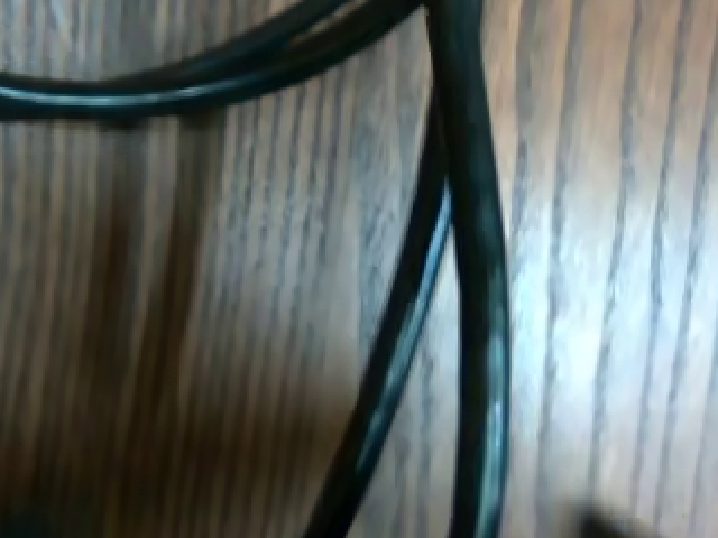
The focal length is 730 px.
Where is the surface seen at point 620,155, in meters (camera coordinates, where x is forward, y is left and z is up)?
(0.129, -0.045, 0.020)

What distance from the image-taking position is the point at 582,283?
13.0cm

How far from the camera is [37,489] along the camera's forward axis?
10.5 centimetres

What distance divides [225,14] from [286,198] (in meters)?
0.028

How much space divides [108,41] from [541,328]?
0.084 m

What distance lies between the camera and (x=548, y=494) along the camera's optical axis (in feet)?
0.446

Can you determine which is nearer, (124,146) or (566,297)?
(124,146)

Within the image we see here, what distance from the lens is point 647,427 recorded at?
14.1cm

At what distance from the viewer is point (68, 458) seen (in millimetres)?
105

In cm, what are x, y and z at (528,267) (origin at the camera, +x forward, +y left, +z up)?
(12.6, -2.9, 0.0)

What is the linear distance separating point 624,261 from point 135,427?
8.9 centimetres

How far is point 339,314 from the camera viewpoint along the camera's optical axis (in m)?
0.116

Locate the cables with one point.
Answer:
[472, 276]

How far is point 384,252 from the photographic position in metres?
0.117

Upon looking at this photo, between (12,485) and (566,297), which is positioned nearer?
(12,485)

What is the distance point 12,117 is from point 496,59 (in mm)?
73

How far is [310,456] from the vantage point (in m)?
0.118
